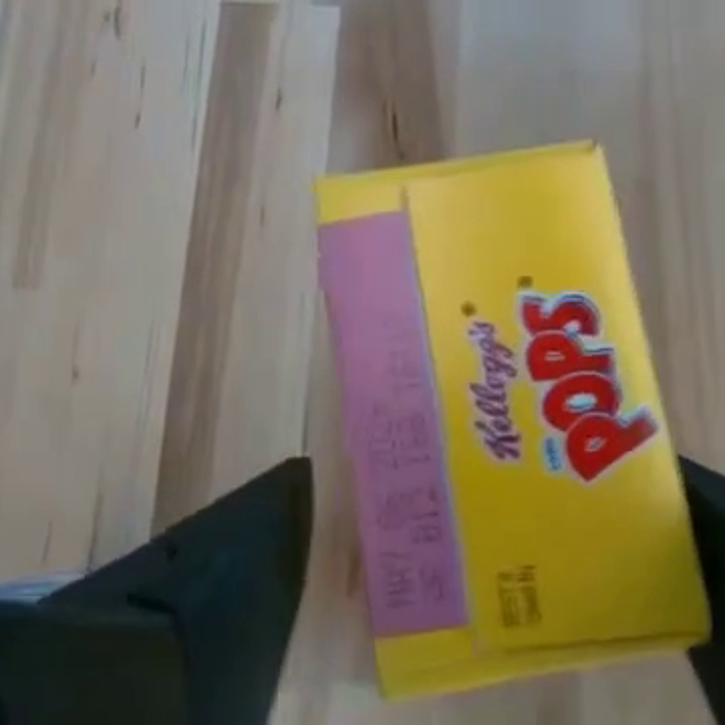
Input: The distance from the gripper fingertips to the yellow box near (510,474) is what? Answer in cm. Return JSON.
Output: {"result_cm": 2.4}
